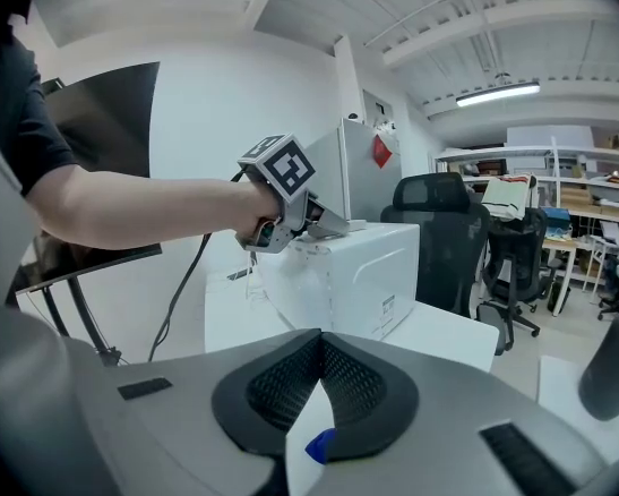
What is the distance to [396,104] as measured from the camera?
1399mm

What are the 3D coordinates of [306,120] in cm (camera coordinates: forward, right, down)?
(116.5, -4.5, -100.6)

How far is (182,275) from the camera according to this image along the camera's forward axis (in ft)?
2.949

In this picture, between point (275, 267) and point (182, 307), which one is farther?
point (182, 307)

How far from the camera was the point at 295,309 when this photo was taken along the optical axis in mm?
359

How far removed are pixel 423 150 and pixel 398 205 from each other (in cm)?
247.3

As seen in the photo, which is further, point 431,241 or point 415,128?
point 415,128

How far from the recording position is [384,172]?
2.896 ft

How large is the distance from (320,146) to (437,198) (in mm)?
681

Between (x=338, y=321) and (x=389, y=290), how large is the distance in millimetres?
138

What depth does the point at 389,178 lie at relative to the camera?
0.913 m

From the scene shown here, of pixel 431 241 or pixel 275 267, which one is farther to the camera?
pixel 431 241

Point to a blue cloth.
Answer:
[319, 447]

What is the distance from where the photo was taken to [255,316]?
1.757 ft

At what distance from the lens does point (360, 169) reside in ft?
2.607

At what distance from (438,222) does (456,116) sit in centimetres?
326.9

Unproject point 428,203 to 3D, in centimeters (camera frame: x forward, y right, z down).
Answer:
(67.0, 55.0, -21.0)

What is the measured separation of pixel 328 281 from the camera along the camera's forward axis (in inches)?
9.97
